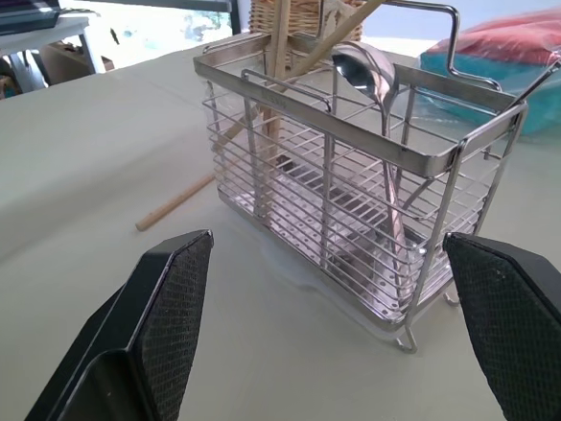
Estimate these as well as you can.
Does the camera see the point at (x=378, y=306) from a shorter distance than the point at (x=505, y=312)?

Nope.

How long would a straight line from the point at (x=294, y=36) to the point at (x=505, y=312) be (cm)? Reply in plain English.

A straight line from the point at (x=294, y=36) to the point at (x=505, y=312) would be 27.9 cm long.

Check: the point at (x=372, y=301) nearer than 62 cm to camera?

Yep.

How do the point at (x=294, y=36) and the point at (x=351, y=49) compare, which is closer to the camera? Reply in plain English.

When the point at (x=294, y=36) and the point at (x=351, y=49) are compared by distance to the camera, the closer is the point at (x=351, y=49).

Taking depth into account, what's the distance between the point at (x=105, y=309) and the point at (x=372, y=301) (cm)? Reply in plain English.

The direct distance between the point at (x=105, y=309) and the point at (x=372, y=301) works out to 22.4 cm.

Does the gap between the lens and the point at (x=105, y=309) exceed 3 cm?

Yep.

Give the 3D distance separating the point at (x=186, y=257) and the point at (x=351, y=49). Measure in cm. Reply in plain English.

distance from the point at (x=186, y=257) to the point at (x=351, y=49) is roughly 19.1 cm

